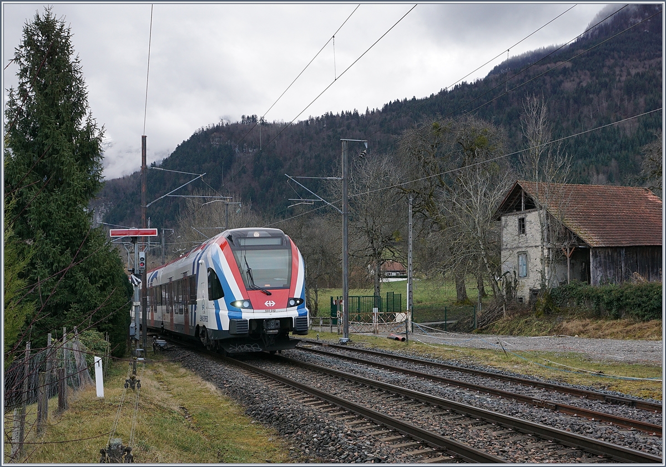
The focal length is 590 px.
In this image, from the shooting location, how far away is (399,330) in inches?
1282

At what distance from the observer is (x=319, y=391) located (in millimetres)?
11484

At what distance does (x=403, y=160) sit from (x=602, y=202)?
617 inches

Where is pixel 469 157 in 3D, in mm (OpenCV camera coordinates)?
(10511, -5799, 45531)

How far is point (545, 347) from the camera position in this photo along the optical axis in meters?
21.9

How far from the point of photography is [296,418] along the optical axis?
951cm

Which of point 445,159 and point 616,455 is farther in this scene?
point 445,159

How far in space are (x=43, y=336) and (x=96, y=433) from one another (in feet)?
25.6

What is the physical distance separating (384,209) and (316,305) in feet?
31.2

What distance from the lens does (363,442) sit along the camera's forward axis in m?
7.84

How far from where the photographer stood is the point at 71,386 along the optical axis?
11695 millimetres

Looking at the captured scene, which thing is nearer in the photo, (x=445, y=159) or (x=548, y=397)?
(x=548, y=397)

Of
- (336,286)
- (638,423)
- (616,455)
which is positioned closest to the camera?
(616,455)

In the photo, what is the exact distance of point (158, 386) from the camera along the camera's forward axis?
1413cm

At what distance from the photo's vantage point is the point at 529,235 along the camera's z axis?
36.3 m

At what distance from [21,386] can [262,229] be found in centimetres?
916

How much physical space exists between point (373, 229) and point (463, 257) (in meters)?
9.01

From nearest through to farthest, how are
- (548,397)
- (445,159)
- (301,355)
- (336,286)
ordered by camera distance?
(548,397) < (301,355) < (445,159) < (336,286)

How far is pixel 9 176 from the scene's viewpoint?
15695mm

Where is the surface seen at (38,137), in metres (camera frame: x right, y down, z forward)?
(-8.07, -2.63, 16.22)

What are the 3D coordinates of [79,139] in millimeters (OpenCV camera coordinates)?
(-7348, -2720, 17188)

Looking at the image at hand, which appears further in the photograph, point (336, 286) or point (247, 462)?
point (336, 286)

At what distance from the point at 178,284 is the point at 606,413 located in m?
16.4
